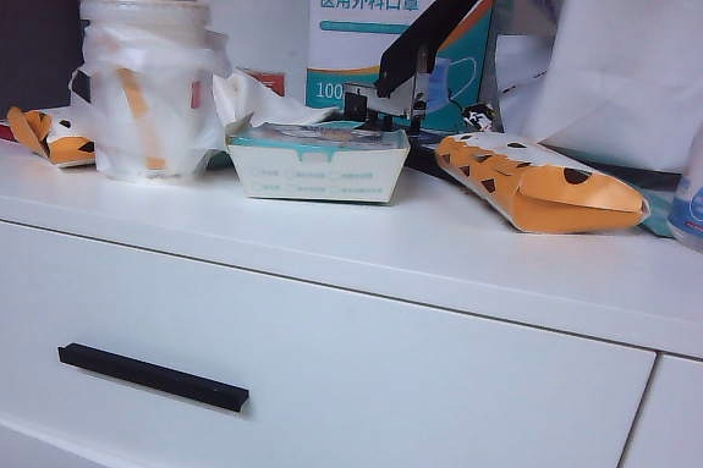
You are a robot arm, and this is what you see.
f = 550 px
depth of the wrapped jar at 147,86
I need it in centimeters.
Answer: 38.9cm
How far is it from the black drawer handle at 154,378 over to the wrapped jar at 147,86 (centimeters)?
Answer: 20.3cm
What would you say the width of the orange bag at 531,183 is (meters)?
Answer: 0.054m
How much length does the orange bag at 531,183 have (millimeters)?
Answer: 150mm
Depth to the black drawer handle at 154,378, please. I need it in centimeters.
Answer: 38.4cm
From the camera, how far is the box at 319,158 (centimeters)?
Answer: 37.4cm
